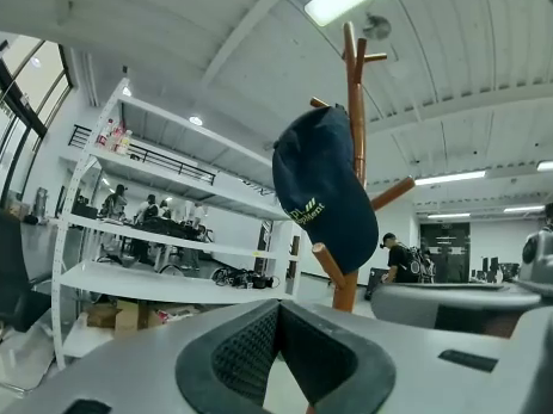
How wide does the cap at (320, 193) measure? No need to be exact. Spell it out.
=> Eleven centimetres
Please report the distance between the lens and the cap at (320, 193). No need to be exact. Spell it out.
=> Twenty-three centimetres
